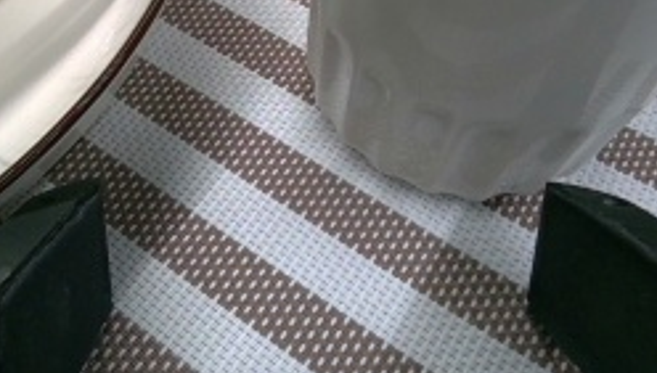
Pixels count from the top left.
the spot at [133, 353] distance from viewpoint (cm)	9.4
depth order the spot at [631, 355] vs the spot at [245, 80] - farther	spot at [245, 80]
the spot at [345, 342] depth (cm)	9.9
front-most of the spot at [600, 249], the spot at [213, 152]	spot at [600, 249]
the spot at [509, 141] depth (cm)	9.1
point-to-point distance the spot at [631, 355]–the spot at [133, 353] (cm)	7.3
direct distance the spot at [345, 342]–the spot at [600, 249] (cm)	4.3
